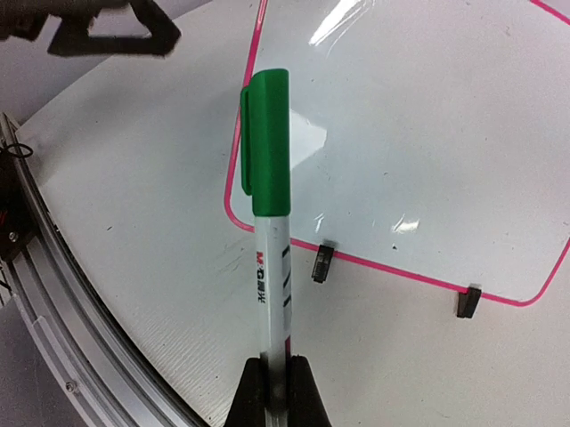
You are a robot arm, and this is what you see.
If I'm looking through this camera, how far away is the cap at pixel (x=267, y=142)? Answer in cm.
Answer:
8.1 cm
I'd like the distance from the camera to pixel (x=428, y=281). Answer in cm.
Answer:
26.4 cm
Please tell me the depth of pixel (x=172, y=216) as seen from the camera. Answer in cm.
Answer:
32.0 cm
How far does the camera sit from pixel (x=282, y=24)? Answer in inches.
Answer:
8.3 in
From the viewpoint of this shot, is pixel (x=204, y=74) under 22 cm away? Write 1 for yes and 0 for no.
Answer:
0
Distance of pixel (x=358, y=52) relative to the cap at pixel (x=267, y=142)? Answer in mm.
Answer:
177 mm
